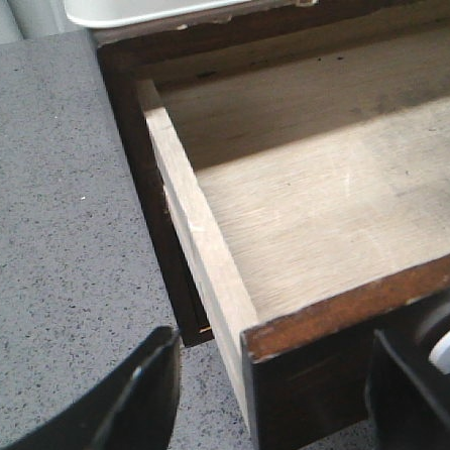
lateral move to align with the drawer at pixel (357, 165)	Right 46 mm
the drawer at pixel (357, 165) up/down offset (gripper frame)	Up 7 mm
remaining stroke from the jaw tips to the drawer at pixel (357, 165)	162 mm
